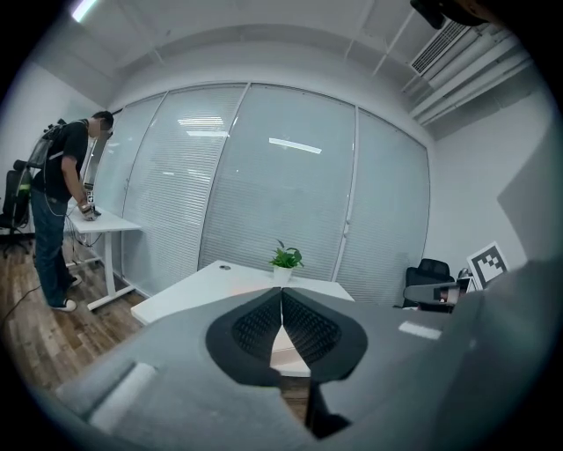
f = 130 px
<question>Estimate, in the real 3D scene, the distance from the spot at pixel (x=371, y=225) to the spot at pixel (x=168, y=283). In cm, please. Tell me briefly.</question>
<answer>The distance is about 189.4 cm.</answer>
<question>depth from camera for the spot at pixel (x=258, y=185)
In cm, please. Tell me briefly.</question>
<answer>Looks like 97.1 cm.</answer>
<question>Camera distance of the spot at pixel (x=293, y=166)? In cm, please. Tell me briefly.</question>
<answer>Its depth is about 97.6 cm.</answer>
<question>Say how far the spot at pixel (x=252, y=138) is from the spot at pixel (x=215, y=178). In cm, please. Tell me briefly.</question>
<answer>Roughly 44.2 cm in a straight line.</answer>
